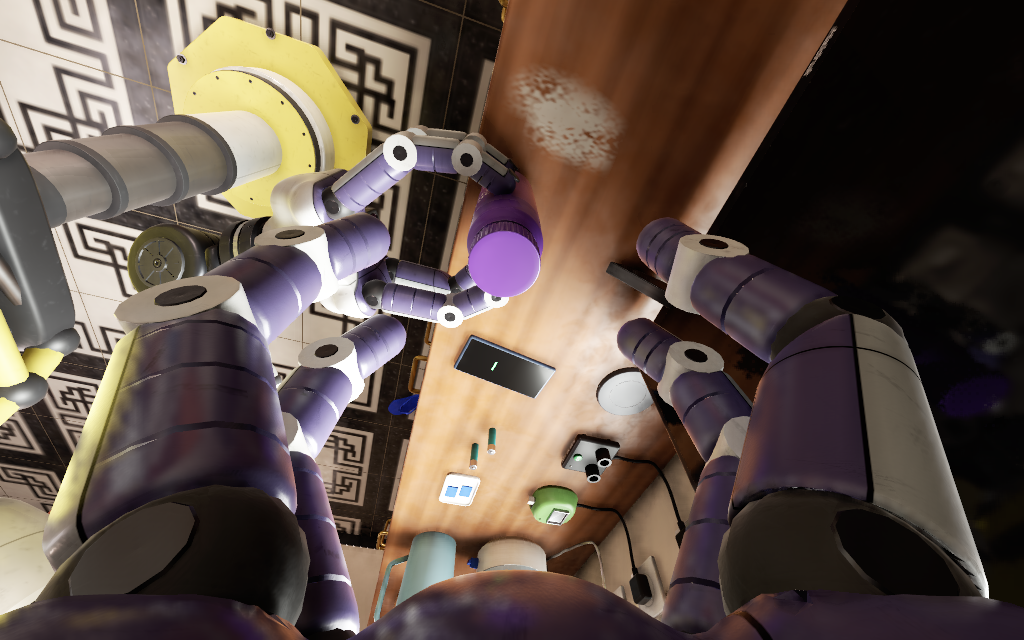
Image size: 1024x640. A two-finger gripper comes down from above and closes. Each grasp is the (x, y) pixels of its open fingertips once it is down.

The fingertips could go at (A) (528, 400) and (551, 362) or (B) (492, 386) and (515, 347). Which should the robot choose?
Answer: B

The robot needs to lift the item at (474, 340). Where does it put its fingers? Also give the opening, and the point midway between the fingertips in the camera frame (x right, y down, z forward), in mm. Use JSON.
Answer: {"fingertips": [[492, 386], [517, 348]], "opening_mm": 90, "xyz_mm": [-12, 78, 586]}

